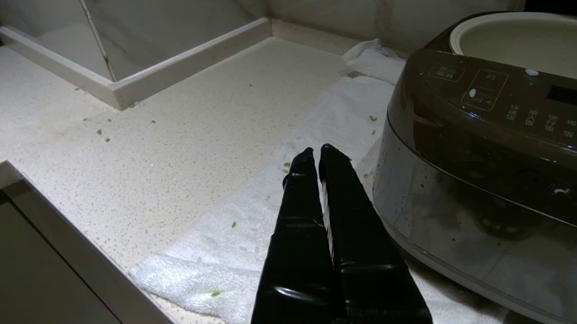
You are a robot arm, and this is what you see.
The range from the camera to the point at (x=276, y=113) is 22.1 in.
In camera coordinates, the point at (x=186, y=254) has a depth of 14.0 in.
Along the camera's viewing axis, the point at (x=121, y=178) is 18.0 in out.
